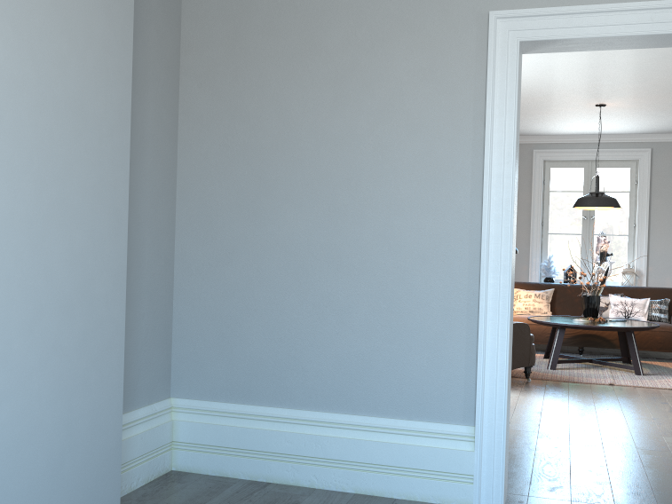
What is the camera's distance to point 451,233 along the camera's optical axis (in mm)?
3578

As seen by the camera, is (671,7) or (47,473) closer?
(47,473)

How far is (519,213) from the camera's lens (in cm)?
1055

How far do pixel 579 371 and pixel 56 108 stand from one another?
6490 mm

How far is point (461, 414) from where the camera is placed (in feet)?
11.7

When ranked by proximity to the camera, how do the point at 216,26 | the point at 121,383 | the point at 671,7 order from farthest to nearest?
1. the point at 216,26
2. the point at 671,7
3. the point at 121,383

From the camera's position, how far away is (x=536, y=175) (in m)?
10.5

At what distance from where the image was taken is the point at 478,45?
3557 mm

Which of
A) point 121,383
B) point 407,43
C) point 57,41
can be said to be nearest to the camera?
point 57,41

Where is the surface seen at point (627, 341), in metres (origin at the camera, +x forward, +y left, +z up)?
(8.50, -3.11, -0.96)

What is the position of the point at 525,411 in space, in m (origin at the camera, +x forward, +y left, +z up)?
(5.78, -1.38, -1.17)

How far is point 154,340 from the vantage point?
379cm

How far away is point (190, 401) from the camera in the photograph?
3.92 metres

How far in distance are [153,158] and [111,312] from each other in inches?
41.7

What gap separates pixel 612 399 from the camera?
252 inches

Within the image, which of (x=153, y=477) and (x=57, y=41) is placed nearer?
(x=57, y=41)

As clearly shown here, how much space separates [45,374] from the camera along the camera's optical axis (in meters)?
2.54

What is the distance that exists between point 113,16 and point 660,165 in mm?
8721

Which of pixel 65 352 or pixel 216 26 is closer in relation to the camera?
pixel 65 352

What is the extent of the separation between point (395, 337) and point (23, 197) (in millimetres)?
1836

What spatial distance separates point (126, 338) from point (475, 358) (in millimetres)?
1578

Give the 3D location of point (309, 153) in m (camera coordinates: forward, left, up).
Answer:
(3.77, 0.13, 0.47)

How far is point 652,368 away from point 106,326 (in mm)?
6863
